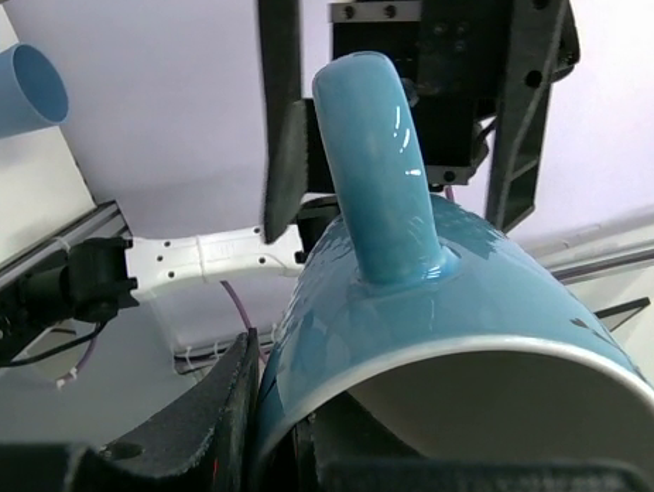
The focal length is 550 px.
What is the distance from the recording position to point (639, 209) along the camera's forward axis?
91.9 centimetres

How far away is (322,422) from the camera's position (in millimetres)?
87

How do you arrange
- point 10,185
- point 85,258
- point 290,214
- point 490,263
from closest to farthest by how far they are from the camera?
point 490,263
point 290,214
point 85,258
point 10,185

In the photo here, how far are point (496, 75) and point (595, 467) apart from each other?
0.841 ft

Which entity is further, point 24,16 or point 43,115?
point 24,16

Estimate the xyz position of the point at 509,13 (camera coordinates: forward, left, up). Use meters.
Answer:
(0.250, -0.079, 0.101)

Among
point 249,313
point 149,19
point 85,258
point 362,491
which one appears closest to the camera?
point 362,491

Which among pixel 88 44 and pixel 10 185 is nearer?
pixel 10 185

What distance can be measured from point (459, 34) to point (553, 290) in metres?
0.185

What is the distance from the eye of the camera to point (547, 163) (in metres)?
0.885

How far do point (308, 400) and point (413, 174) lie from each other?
4.7 cm

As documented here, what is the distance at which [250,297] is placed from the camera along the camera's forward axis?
962 mm

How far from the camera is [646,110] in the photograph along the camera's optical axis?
0.859 metres

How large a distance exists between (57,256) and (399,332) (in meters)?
0.724

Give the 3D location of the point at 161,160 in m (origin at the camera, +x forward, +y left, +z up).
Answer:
(0.875, 0.263, 0.135)

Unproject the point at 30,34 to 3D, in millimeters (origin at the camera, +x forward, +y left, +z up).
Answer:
(810, 439, 312)

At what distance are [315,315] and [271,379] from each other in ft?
0.051

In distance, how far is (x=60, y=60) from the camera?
0.823 m

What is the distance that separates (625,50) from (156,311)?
0.832 m

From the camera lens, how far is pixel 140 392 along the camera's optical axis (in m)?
0.824

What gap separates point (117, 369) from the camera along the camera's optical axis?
2.563ft

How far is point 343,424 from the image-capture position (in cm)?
8.5
